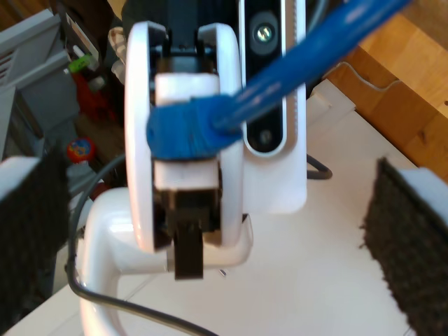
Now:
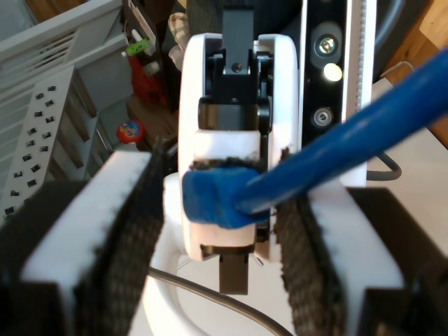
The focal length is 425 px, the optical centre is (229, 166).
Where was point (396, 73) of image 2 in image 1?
[336, 74]
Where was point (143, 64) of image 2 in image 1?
[88, 80]
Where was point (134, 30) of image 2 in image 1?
[75, 46]
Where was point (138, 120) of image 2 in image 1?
[87, 138]
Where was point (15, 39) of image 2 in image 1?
out of view
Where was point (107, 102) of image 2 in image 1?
[53, 122]
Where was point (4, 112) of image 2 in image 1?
out of view
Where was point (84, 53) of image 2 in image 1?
[24, 73]
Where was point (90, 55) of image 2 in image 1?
[31, 75]
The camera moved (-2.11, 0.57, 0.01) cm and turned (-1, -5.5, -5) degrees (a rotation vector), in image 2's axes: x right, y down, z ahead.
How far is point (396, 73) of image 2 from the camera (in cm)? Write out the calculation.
In image 1: (336, 74)
Lens distortion: small
Corrected for the turn = (336, 74) rotated by (1, 5.5, 5) degrees = (389, 75)
Parallax in x = 389 - 396 = -7 px, too small to triangulate
Depth ≈ 190.5 cm
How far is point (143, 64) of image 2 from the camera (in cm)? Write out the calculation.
In image 1: (88, 80)
Lens distortion: small
Corrected for the turn = (88, 80) rotated by (1, 5.5, 5) degrees = (140, 65)
Parallax in x = 140 - 143 = -3 px, too small to triangulate
Depth ≈ 333.0 cm
